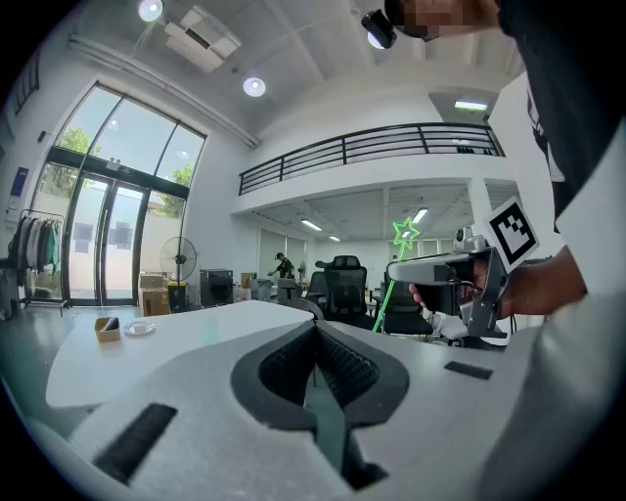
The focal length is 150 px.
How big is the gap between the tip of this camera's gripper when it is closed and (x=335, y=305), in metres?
1.786

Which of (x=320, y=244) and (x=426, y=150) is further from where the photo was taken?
(x=320, y=244)

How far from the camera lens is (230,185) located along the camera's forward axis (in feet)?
12.933

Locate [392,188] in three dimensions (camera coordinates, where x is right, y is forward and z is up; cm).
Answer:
(172.6, 284.6, 131.7)

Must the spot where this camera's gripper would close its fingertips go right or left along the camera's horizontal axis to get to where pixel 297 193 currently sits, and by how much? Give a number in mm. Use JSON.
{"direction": "left", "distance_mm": 333}

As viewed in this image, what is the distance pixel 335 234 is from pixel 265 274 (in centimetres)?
339.5

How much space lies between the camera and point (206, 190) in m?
3.293

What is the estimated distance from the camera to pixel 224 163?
3687 mm

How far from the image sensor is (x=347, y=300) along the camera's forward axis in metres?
1.745

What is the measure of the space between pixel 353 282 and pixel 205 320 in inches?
62.44

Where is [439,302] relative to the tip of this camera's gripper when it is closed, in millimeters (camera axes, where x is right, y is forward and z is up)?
(191, 72, -32)

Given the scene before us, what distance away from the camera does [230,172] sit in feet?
12.772

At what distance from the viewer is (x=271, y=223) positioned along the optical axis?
5.614 meters

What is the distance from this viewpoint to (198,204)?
310.9 cm

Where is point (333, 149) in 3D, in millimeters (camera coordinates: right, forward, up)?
(448, 2942, 2251)

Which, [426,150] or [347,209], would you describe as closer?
[426,150]

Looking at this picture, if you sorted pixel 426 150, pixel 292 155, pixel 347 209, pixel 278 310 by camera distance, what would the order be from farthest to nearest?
pixel 347 209
pixel 292 155
pixel 426 150
pixel 278 310

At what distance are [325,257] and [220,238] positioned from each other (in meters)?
5.098

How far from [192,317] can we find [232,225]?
3.952 m

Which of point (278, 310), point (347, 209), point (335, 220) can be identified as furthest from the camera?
point (335, 220)

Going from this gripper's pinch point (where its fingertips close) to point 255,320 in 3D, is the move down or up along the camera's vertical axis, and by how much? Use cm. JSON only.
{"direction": "down", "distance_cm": 37.0}

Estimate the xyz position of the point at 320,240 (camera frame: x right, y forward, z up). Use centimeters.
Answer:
(38.2, 778.7, 46.3)

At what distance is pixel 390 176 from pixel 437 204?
80.33 inches

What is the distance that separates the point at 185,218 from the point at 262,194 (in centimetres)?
202.2

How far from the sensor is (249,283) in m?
4.349

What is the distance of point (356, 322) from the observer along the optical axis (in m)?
1.455
